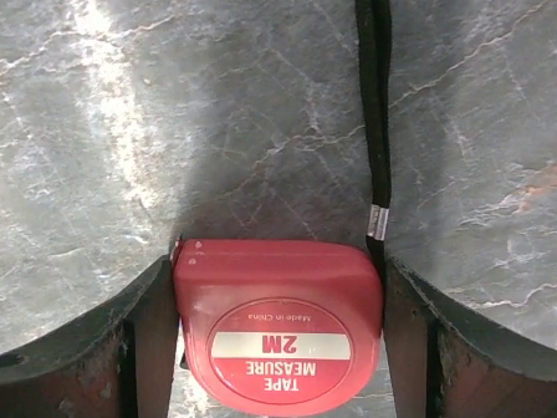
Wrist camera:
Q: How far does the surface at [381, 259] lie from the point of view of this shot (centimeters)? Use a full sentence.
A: The camera is separated from the surface at [381, 259] by 14.4 centimetres.
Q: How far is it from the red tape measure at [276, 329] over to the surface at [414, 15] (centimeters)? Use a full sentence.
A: The distance of the red tape measure at [276, 329] from the surface at [414, 15] is about 8.9 centimetres.
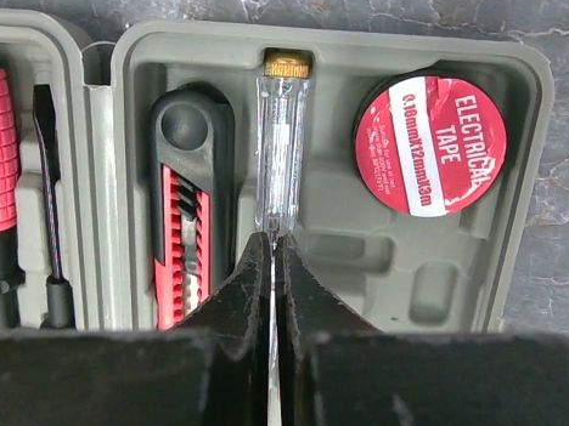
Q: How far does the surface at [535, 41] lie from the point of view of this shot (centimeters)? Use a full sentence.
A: The camera is separated from the surface at [535, 41] by 14.3 centimetres.
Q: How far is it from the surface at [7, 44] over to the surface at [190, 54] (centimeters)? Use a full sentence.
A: The distance of the surface at [7, 44] from the surface at [190, 54] is about 6.3 centimetres.
